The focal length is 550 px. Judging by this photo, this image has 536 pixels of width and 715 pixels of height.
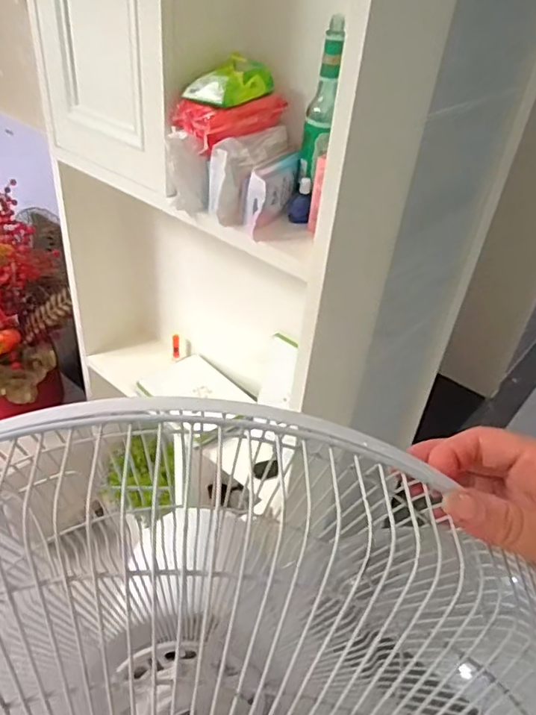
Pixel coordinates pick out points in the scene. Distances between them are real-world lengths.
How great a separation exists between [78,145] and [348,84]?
0.525 m

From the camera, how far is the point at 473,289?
2.015 m

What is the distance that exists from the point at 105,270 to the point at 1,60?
62.0cm

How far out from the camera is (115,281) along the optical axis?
1.132m

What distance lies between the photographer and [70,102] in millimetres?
847

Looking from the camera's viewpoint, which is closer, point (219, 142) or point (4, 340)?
point (219, 142)

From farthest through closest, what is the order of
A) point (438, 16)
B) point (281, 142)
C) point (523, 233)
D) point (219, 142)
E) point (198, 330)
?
point (523, 233)
point (198, 330)
point (281, 142)
point (219, 142)
point (438, 16)

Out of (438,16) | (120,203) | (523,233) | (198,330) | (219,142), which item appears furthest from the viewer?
(523,233)

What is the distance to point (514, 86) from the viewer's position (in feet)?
2.872

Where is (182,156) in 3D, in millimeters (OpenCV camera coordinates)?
(-111, -262, 716)

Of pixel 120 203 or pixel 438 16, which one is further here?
pixel 120 203

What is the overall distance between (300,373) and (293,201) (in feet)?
0.773

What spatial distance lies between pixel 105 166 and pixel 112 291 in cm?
33.3

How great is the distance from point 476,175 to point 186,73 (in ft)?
1.695

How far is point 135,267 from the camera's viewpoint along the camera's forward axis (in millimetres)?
1136

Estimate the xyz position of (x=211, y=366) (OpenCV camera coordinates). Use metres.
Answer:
(-0.118, 0.018, 1.152)

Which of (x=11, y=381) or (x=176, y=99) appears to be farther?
(x=11, y=381)

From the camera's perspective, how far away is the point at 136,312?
1.192 meters

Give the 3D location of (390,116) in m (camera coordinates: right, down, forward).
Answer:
(0.151, -0.299, 0.680)

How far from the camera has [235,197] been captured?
0.704 meters

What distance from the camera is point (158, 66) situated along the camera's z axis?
0.686 m

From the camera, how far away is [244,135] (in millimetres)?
723

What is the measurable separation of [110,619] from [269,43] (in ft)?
2.307
